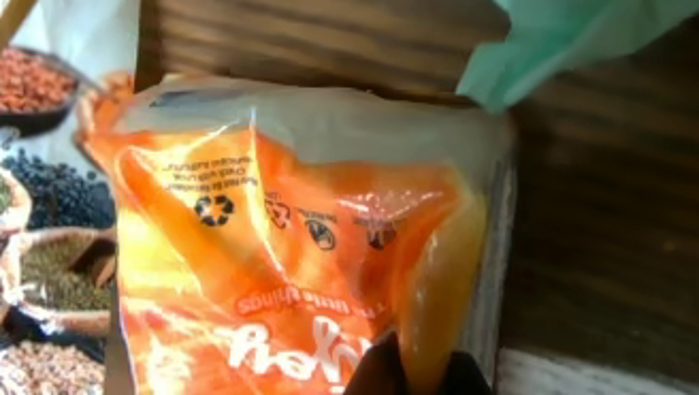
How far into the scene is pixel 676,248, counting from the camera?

Close to 84 mm.

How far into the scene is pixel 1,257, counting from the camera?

Close to 112 mm.

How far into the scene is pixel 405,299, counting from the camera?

Close to 82 mm.

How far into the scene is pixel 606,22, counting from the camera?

Close to 61 mm.

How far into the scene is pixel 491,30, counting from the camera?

Close to 85 mm.

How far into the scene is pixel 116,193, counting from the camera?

Close to 93 mm.

